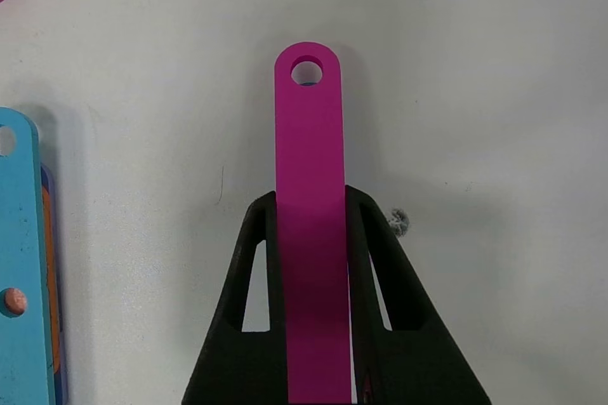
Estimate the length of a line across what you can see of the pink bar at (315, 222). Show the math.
Actual size ≈ 2.0 cm
Endpoints: (276, 224), (345, 222)
Size in the image = √((345 − 276)² + (224 − 222)²) = 69 px
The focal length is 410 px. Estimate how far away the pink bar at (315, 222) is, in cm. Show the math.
Distance from the camera = focal length × actual size / size in the image = 410 × 2.0 / 69 = 11.9 cm
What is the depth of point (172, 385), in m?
0.140
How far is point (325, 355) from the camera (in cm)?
12.0
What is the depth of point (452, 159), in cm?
13.3
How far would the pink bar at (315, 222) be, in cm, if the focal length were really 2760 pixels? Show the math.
Distance from the camera = focal length × actual size / size in the image = 2760 × 2.0 / 69 = 80.0 cm
